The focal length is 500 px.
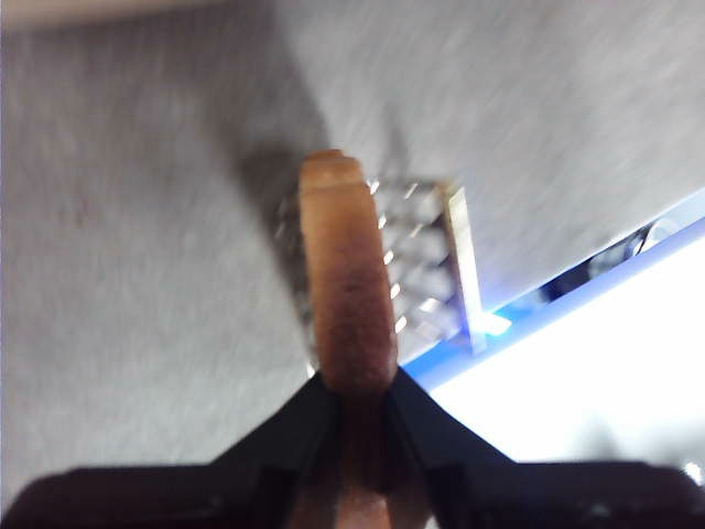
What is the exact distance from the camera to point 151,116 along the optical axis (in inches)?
8.76

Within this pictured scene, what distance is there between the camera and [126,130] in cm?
22.1

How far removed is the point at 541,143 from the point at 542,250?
0.061m

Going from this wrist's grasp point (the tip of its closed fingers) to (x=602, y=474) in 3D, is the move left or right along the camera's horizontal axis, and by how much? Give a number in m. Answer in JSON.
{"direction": "right", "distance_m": 0.027}

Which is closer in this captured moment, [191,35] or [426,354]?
[191,35]

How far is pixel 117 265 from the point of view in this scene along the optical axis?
9.08 inches

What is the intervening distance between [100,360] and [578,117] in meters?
0.281

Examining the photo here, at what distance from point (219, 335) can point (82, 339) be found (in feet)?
0.200

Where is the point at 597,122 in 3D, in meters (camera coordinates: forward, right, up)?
(0.288, 0.136, 0.082)

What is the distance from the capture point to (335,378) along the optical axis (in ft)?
0.337

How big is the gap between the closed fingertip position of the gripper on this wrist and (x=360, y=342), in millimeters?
34

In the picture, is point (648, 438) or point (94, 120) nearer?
point (94, 120)

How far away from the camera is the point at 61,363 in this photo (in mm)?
232

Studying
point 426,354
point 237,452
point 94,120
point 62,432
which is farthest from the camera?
point 426,354

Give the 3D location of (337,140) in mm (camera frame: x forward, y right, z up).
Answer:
(248, -12, 62)

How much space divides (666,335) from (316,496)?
1.097 ft

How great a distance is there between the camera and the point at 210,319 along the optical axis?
0.247 meters

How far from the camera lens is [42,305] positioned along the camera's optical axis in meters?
0.225

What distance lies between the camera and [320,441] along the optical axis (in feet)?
0.289

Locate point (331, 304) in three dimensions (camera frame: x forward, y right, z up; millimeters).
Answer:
(101, -6, -8)

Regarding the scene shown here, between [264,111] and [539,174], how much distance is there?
0.155 m

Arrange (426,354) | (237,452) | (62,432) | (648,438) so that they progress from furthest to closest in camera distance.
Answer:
(648,438), (426,354), (62,432), (237,452)

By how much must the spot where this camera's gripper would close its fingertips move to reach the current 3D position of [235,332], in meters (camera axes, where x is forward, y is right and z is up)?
(0.119, -0.063, -0.007)

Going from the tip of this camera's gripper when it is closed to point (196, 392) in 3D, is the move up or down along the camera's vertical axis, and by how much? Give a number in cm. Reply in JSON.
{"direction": "down", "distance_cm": 3.7}

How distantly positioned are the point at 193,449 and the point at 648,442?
1.008 feet

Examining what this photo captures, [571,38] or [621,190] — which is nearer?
[571,38]

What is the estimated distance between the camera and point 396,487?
3.85 inches
